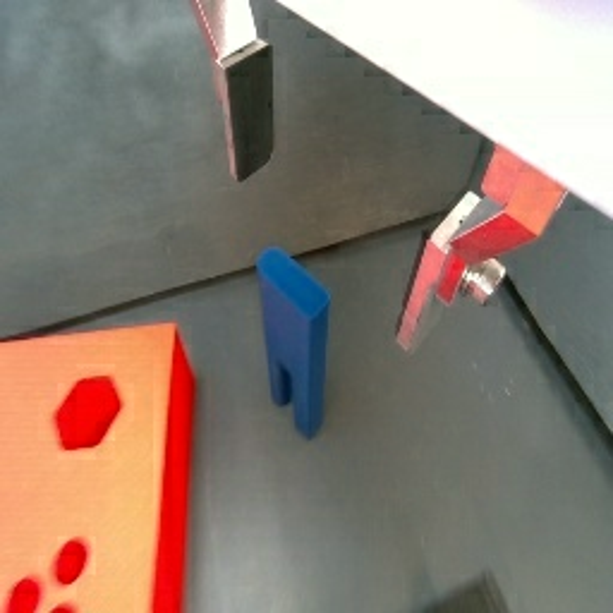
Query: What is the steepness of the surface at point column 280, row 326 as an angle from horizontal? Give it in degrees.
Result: 90 degrees
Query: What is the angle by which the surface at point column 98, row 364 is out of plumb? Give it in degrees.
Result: 90 degrees
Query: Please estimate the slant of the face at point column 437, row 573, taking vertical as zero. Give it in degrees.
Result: 90 degrees
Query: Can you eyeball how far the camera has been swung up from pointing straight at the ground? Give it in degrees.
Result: 38 degrees
